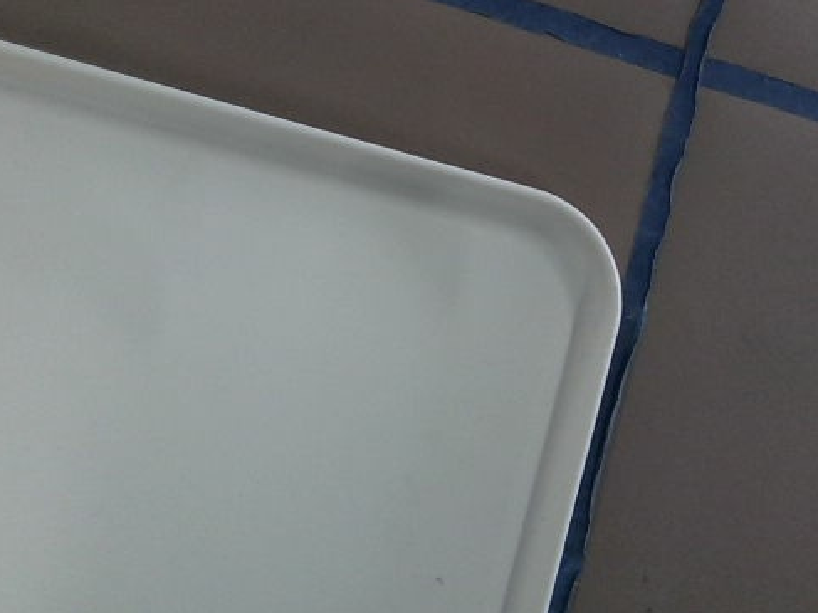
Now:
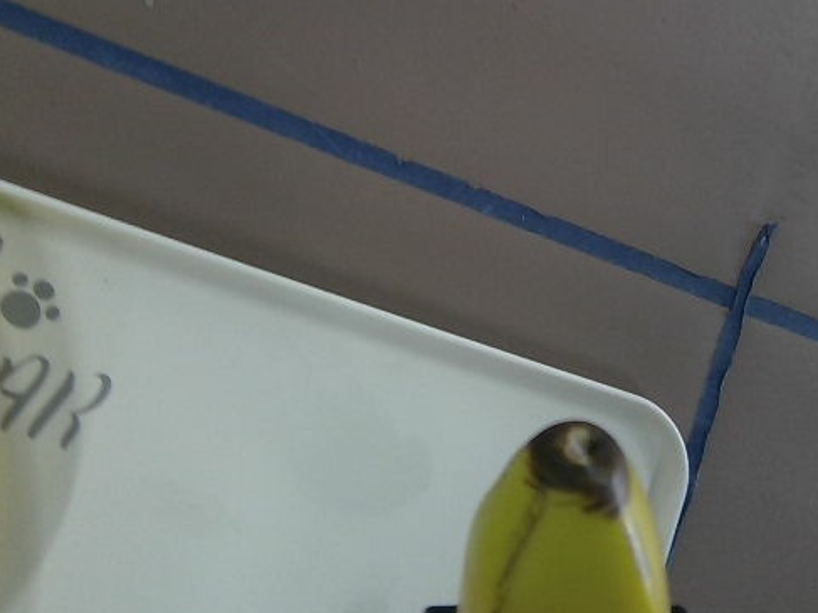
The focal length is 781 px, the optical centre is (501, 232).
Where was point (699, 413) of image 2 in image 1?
[643, 223]
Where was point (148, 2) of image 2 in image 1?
out of view
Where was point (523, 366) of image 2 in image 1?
[375, 162]
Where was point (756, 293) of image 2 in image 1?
[714, 54]
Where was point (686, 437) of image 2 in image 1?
[623, 253]
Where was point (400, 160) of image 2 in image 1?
out of view
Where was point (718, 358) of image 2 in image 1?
[664, 147]
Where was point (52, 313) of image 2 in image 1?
out of view
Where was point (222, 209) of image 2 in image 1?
out of view
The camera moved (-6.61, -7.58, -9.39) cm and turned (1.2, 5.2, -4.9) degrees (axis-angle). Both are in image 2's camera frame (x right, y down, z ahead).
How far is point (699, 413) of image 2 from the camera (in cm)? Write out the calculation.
Same point in image 1: (643, 223)
Lens distortion: small
With the camera's turn undone = (643, 223) rotated by (-1.2, -5.2, 4.9) degrees = (570, 248)
Disparity in y = 248 - 413 = -165 px
Pixels from centre = 248 - 232 = 16 px
Depth = (focal length × move down - pixels from centre × move ahead) / disparity = (781 × (-7.58) - 16 × (-9.39)) / (-165) = (-5919.98 - (-150.24)) / (-165) = -5769.74 / (-165) = 35.0 cm
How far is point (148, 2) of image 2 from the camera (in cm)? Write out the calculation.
Same point in image 1: out of view, so can't triangulate
Depth ≈ 29.7 cm
